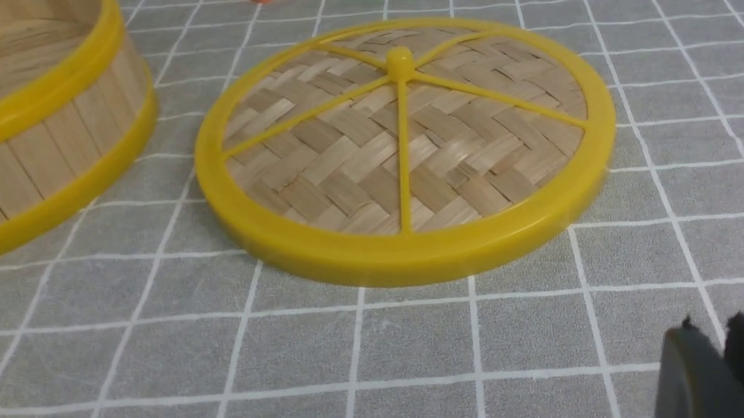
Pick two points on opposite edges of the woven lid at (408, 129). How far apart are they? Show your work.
Physical span ≈ 19.1 cm
Endpoints: (223, 143), (586, 117)
Span in pixels = √((586 - 223)² + (143 - 117)²) = 364 px
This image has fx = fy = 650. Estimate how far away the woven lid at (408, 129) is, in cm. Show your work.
Depth = focal length × physical span / span in pixels = 650 × 19.1 / 364 = 34.1 cm
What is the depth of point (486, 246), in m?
0.28
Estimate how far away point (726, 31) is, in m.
0.43
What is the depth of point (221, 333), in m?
0.28
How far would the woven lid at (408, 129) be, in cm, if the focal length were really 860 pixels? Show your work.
Depth = focal length × physical span / span in pixels = 860 × 19.1 / 364 = 45.1 cm
